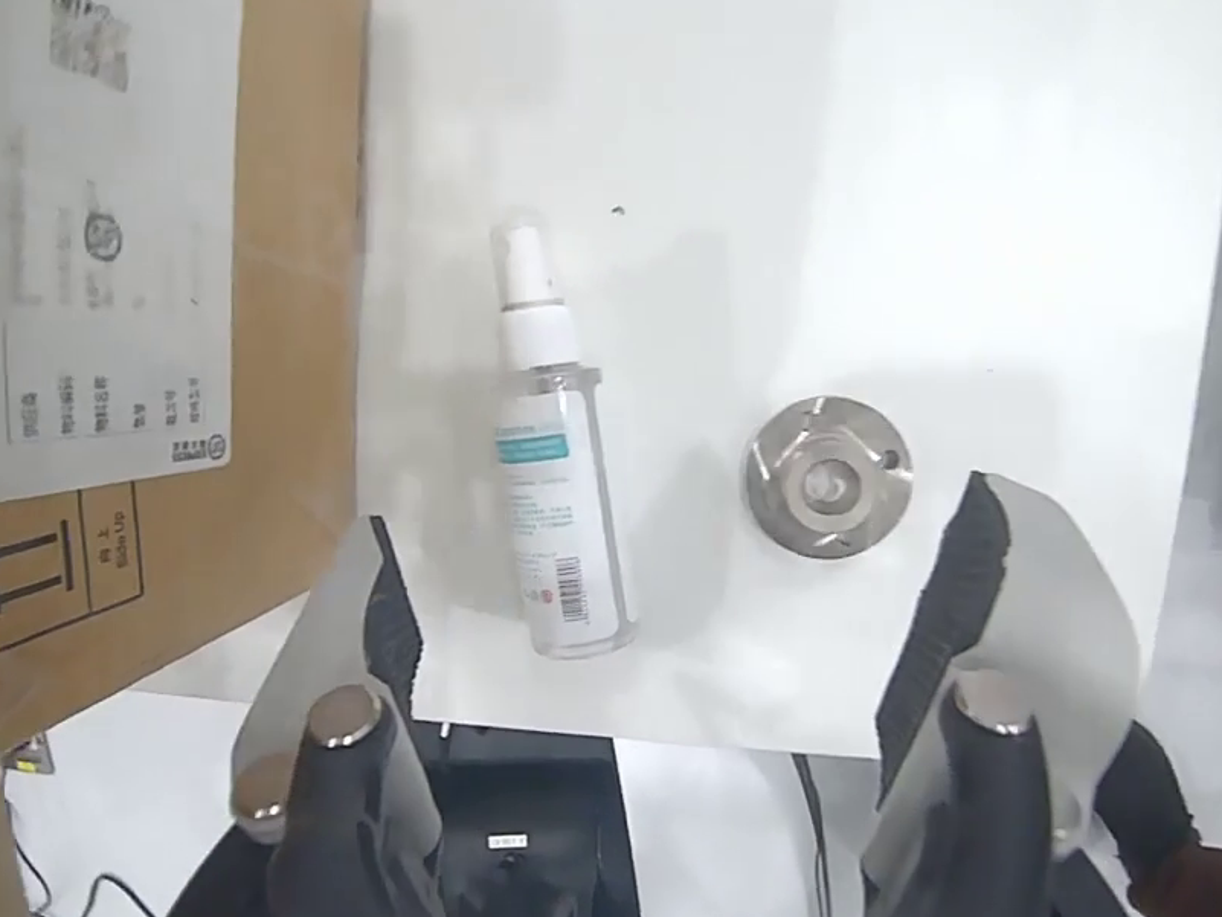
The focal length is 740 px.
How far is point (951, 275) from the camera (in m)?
0.236
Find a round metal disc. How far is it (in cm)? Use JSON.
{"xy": [827, 478], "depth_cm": 24.0}
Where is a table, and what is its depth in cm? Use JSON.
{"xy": [868, 48], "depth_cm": 22.3}
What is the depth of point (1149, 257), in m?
0.225
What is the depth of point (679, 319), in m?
0.253
